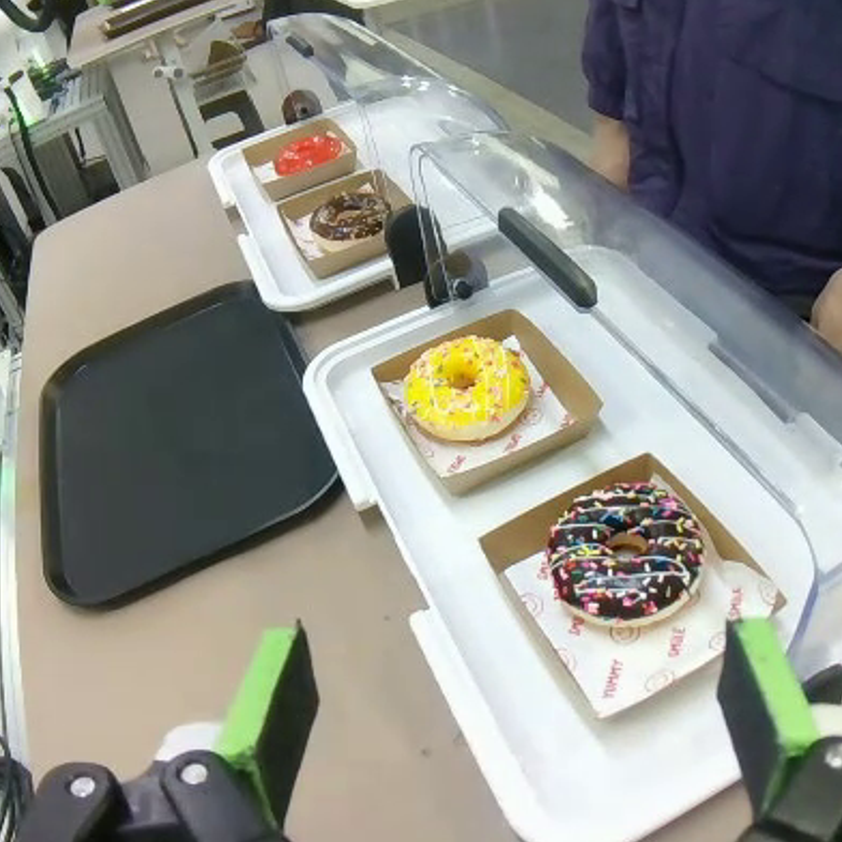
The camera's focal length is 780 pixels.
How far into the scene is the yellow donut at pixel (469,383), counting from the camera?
59.0 cm.

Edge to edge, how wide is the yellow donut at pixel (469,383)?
9.1 cm.

